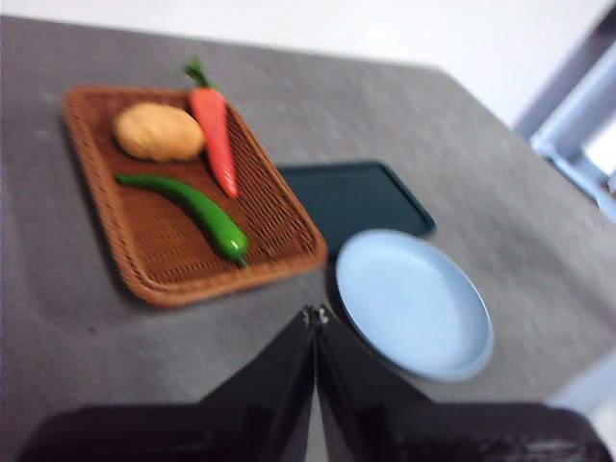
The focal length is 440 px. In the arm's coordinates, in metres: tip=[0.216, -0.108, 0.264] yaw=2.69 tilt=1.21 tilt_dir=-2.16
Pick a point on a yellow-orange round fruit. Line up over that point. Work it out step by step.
Yellow-orange round fruit: pixel (159, 131)
Going straight down, the gripper lands: below the picture
Error right in the picture ≈ -0.113 m
Error up in the picture ≈ 0.340 m
Picture right, in the arm's axes = (cos(yaw), sin(yaw)) = (cos(2.69), sin(2.69)) = (-0.900, 0.436)
Picture up, in the arm's axes = (-sin(yaw), cos(yaw)) = (-0.436, -0.900)
Move = error right * picture right + error up * picture up = -0.113 * (-0.900, 0.436) + 0.340 * (-0.436, -0.900) = (-0.047, -0.355) m
New position = tip + move = (0.216, -0.108) + (-0.047, -0.355) = (0.169, -0.463) m
Length of the move = sqrt((-0.047)^2 + (-0.355)^2) = 0.358 m
Lined up before moving (within 0.02 m)? 0.358 >= 0.02, so no
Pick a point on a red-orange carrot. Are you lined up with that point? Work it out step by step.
Red-orange carrot: pixel (218, 137)
Going straight down, the gripper lands: below the picture
Error right in the picture ≈ -0.054 m
Error up in the picture ≈ 0.372 m
Picture right, in the arm's axes = (cos(yaw), sin(yaw)) = (cos(2.69), sin(2.69)) = (-0.900, 0.436)
Picture up, in the arm's axes = (-sin(yaw), cos(yaw)) = (-0.436, -0.900)
Move = error right * picture right + error up * picture up = -0.054 * (-0.900, 0.436) + 0.372 * (-0.436, -0.900) = (-0.114, -0.358) m
New position = tip + move = (0.216, -0.108) + (-0.114, -0.358) = (0.102, -0.466) m
Length of the move = sqrt((-0.114)^2 + (-0.358)^2) = 0.376 m
Lined up (within 0.02 m)? 0.376 >= 0.02, so no
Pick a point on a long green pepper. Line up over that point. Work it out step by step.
Long green pepper: pixel (192, 205)
Going straight down, the gripper lands: below the picture
Error right in the picture ≈ -0.058 m
Error up in the picture ≈ 0.271 m
Picture right, in the arm's axes = (cos(yaw), sin(yaw)) = (cos(2.69), sin(2.69)) = (-0.900, 0.436)
Picture up, in the arm's axes = (-sin(yaw), cos(yaw)) = (-0.436, -0.900)
Move = error right * picture right + error up * picture up = -0.058 * (-0.900, 0.436) + 0.271 * (-0.436, -0.900) = (-0.066, -0.269) m
New position = tip + move = (0.216, -0.108) + (-0.066, -0.269) = (0.150, -0.377) m
Length of the move = sqrt((-0.066)^2 + (-0.269)^2) = 0.277 m
Lined up before moving (within 0.02 m)? 0.277 >= 0.02, so no
